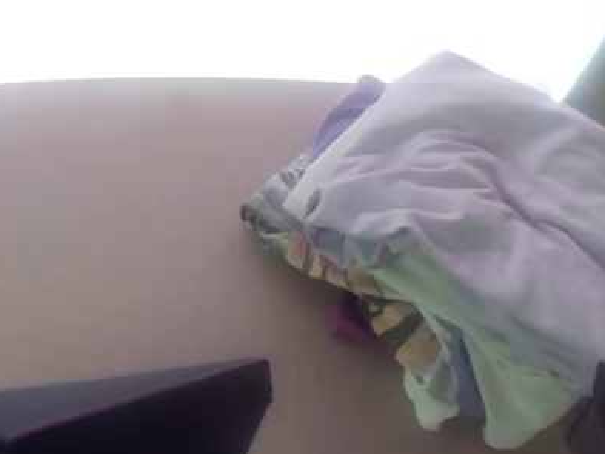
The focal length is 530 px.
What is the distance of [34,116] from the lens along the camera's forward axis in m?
0.513

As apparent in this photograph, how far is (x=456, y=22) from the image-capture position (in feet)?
2.467

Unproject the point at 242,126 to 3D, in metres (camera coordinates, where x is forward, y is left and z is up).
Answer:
(0.528, 0.063, 0.100)

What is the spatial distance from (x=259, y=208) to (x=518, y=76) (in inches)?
24.36

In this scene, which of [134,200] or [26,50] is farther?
[26,50]

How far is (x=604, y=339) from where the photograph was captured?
26.1 cm

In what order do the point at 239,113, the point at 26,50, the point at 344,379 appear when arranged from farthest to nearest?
the point at 26,50, the point at 239,113, the point at 344,379

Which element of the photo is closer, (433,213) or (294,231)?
(433,213)

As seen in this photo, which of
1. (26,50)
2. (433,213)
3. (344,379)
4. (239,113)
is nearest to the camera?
(433,213)

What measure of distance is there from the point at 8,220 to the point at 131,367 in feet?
0.627

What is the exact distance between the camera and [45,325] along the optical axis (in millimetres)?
395

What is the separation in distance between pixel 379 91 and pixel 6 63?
673 mm

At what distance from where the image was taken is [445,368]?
0.361m

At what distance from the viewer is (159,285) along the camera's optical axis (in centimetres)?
42.6

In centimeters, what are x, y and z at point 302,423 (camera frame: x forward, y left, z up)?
(37.4, 0.5, -14.4)

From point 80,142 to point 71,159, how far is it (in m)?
0.022

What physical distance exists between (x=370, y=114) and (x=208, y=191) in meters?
0.169

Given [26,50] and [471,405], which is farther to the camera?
[26,50]

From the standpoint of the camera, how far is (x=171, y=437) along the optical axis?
7.5 centimetres

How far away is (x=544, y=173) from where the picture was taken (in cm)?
34.3

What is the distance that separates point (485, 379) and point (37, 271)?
0.373m

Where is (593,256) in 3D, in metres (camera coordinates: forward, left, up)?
(0.301, -0.184, -0.019)

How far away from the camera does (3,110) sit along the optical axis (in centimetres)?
51.4
